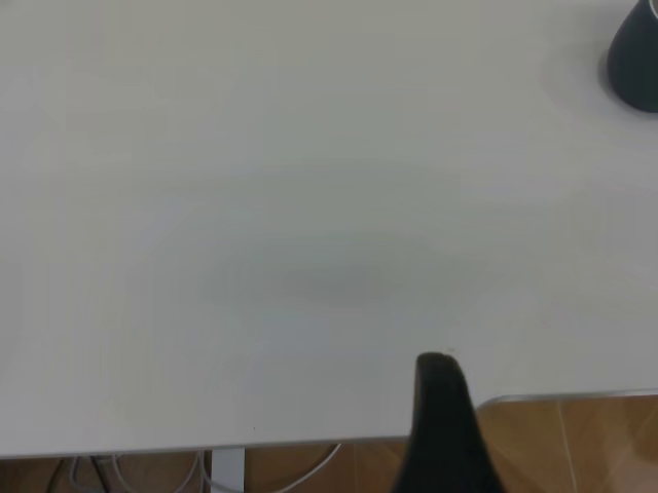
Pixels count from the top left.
Prompt: What's nearer the camera in this picture, the cup at (635, 63) or the spot at pixel (45, 425)?
Response: The spot at pixel (45, 425)

Prompt: Depth of the spot at pixel (316, 299) from the viewer? In millimeters, please. A rough figure will do.
Response: 487 mm

Prompt: Depth to the spot at pixel (538, 48), please. In millimeters, please. A rough figure will do.
Response: 587 mm

Prompt: From this vantage point, how far off is the spot at pixel (95, 426)? In millimeters, please. A rough figure will do.
Response: 449 mm

Prompt: How far does the camera sit from the spot at pixel (330, 373)? In millimeters, please. A rough figure will do.
Response: 463 mm

Prompt: Does the gap between the lens and the spot at pixel (76, 91) exceed 400 mm?
Response: Yes

Prompt: How much distance separates the camera from the spot at pixel (36, 115)? In millimeters, please. A rough figure will do.
Response: 559 mm

